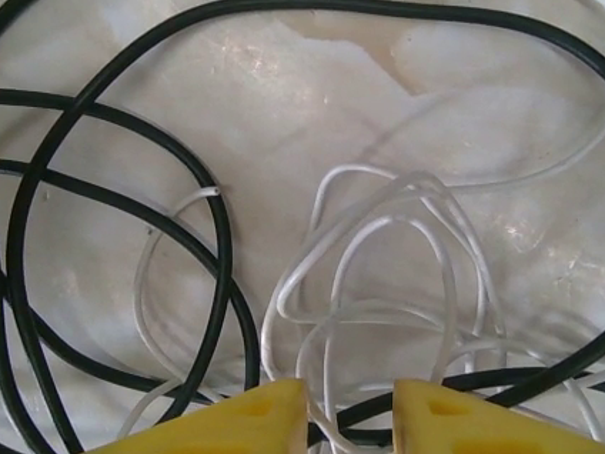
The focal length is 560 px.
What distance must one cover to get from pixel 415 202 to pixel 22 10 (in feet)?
0.32

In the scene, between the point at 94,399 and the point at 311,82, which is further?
the point at 94,399

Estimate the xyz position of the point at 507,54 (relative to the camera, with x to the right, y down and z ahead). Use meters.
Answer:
(0.043, -0.036, 0.114)

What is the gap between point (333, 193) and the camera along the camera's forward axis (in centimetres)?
12.5

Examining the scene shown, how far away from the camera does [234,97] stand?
12.3 centimetres

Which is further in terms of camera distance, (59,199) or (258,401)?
(59,199)

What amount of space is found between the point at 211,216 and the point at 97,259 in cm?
3.0

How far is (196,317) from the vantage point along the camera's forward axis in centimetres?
13.6

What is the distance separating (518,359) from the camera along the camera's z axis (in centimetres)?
12.8

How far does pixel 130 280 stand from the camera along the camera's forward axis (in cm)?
13.6

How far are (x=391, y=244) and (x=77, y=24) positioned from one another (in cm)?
8.5

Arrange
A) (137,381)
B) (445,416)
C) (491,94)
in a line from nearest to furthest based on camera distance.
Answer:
(445,416)
(491,94)
(137,381)

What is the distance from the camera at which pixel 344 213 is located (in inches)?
4.95

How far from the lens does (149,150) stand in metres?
0.13

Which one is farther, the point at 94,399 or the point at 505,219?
the point at 94,399

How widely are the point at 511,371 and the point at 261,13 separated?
96mm

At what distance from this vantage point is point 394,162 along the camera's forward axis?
12.2 centimetres

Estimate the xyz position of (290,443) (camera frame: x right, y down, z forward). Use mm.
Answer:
(-1, 27, 73)

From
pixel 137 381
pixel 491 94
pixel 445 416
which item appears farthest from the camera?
pixel 137 381

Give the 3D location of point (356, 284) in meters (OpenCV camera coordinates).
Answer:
(0.012, 0.013, 0.129)

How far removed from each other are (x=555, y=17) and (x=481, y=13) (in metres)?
0.02

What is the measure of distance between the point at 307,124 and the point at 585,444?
0.08 m

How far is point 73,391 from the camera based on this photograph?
144mm
